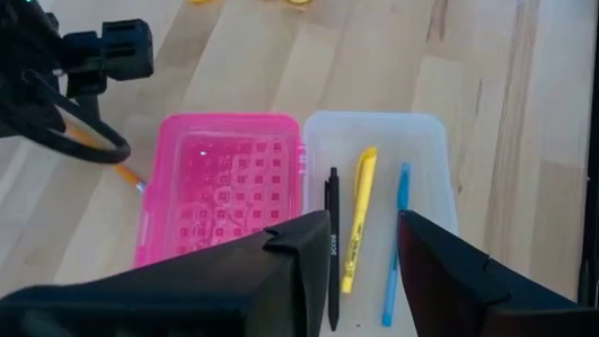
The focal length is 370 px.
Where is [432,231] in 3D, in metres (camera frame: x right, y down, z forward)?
(0.032, 0.015, 0.087)

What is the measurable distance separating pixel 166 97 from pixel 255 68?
9.9 centimetres

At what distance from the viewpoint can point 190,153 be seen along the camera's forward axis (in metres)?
0.367

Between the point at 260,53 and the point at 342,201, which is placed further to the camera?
the point at 260,53

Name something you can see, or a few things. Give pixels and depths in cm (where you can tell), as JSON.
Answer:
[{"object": "yellow pen", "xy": [358, 212], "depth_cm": 33.4}, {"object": "black pen", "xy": [333, 244]}, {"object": "blue pen", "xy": [396, 244]}]

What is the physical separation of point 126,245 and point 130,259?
0.56 inches

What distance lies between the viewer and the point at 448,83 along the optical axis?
38.7cm

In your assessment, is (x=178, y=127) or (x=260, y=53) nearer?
(x=178, y=127)

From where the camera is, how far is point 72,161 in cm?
37.6

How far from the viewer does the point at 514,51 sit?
1.300 ft

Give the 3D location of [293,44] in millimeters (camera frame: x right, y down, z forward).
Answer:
(-6, -139, 407)

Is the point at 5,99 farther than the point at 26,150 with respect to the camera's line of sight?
No

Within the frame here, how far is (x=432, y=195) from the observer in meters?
0.346

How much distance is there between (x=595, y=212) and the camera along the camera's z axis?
0.341 metres

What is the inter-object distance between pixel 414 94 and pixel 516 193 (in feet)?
0.471

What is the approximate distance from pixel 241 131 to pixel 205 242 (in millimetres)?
112

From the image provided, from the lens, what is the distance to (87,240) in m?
0.352

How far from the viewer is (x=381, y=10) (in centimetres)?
41.6
